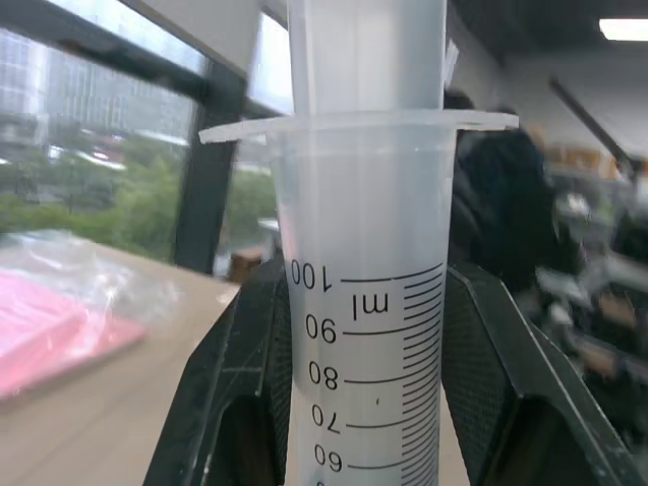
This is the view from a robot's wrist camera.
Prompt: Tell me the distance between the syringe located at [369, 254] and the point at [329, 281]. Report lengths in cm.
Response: 0.9 cm

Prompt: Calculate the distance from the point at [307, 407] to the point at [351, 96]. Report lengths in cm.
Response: 6.3 cm

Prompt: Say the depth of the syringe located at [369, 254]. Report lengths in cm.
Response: 7.1 cm

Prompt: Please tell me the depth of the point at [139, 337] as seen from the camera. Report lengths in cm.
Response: 46.8 cm

